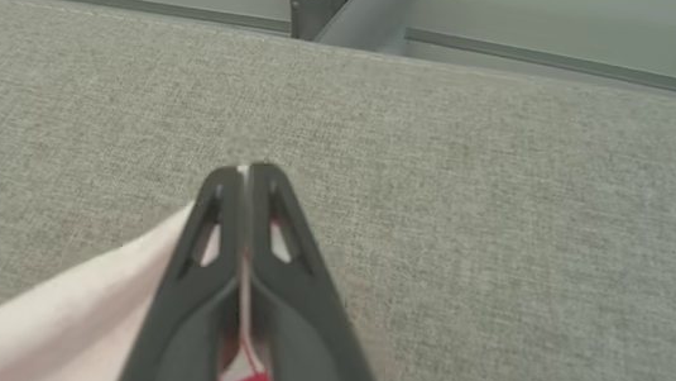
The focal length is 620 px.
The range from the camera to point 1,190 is 16.7 centimetres.
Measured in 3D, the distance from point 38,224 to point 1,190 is 1.8 centimetres.
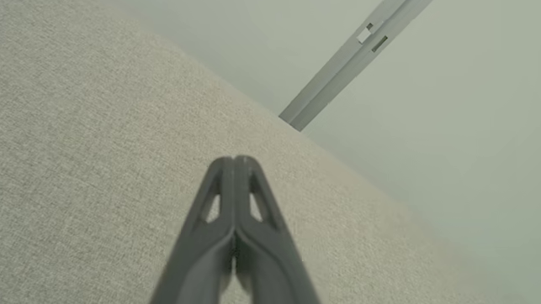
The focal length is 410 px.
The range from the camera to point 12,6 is 30.3 centimetres.
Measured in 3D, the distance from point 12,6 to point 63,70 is 8.0 centimetres.
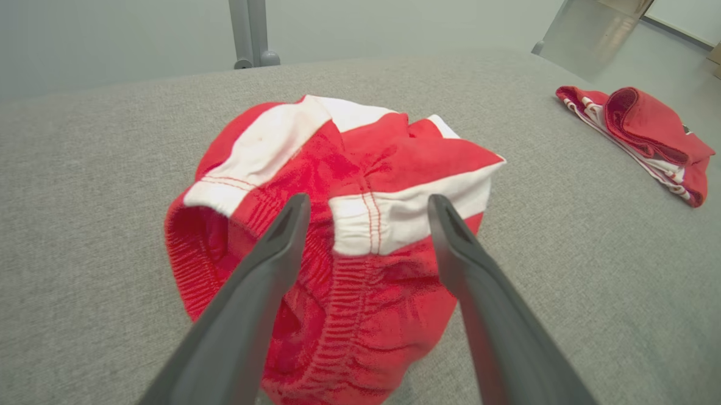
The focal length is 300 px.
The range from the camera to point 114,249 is 16.4 centimetres.
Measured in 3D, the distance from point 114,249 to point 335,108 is 15.4 centimetres.
